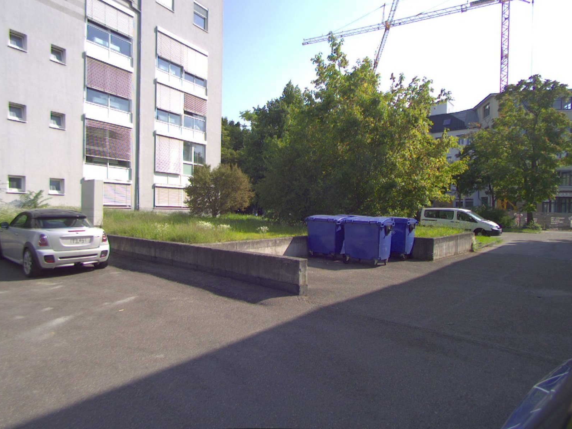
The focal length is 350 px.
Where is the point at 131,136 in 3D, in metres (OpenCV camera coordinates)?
(-8.82, -4.26, 19.61)

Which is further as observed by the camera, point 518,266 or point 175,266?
point 518,266

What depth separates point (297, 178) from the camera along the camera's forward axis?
16177mm

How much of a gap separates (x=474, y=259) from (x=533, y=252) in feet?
18.0

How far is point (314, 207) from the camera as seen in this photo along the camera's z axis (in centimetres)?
1565

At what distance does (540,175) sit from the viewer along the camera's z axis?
112 ft

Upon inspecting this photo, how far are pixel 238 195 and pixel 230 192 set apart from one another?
493 mm

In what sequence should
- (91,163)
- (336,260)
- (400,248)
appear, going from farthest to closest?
(91,163), (400,248), (336,260)

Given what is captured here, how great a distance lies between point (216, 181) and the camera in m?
19.6

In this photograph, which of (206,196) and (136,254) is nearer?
(136,254)

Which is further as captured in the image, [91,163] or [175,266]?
[91,163]

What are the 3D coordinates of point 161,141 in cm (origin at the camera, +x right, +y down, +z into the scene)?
(-768, -431, 2132)

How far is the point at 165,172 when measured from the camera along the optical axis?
21.8m

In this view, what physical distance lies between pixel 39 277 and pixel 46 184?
1106cm

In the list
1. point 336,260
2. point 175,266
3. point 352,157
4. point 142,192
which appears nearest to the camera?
point 175,266

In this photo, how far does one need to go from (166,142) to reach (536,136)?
33.4 metres

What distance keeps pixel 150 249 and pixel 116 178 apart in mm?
11919

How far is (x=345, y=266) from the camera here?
31.9ft

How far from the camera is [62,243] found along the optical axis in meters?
7.30

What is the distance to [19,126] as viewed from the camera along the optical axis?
14874mm

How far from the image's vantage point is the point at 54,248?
7153 mm

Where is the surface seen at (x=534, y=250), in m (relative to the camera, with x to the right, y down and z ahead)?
(10.94, 1.51, 16.56)

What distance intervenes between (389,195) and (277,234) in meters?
5.77
